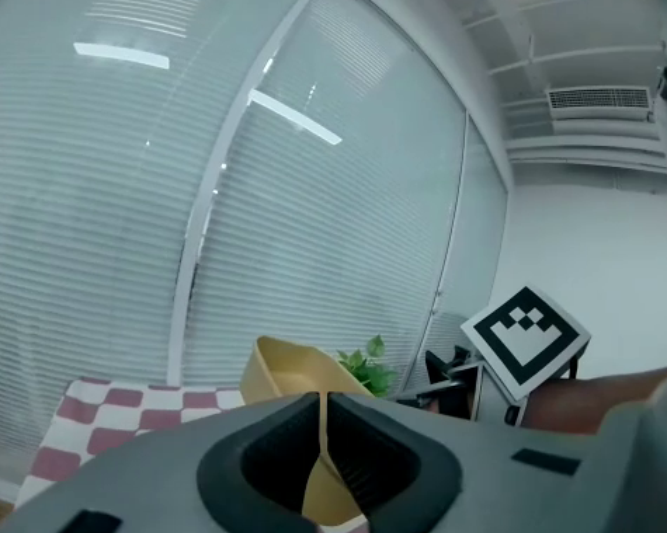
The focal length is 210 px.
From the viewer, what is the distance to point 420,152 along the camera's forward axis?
2.859 feet

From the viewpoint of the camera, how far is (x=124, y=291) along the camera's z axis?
347 millimetres

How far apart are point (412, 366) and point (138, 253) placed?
1.204 m

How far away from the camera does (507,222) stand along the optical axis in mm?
1720

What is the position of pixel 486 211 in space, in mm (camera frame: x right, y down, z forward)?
(1119, -426, 1372)

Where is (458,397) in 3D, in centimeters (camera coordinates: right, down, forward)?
(9.0, 9.0, 12.1)

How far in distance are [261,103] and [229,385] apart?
77.9cm

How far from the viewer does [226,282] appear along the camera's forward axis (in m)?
0.493

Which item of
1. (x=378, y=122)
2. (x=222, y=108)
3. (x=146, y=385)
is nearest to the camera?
(x=146, y=385)

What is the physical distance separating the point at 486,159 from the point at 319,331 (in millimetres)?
1728

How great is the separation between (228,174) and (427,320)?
1.067 meters

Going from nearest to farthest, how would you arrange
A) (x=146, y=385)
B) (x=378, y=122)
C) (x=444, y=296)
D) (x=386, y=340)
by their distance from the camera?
(x=146, y=385) < (x=378, y=122) < (x=386, y=340) < (x=444, y=296)

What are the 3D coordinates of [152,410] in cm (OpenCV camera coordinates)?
(-37.5, 29.1, 29.0)

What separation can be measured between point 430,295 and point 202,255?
1000 millimetres

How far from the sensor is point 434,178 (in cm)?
94.7

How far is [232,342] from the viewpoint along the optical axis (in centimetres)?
50.7

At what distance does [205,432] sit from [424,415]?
82 mm

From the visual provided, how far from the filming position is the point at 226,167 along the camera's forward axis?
46.5 cm

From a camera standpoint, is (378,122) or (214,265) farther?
(378,122)

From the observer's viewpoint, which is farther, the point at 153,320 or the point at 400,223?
the point at 400,223

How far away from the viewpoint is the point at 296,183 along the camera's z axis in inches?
22.64

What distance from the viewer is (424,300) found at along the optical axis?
99.8 centimetres

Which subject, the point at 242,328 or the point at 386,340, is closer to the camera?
the point at 242,328
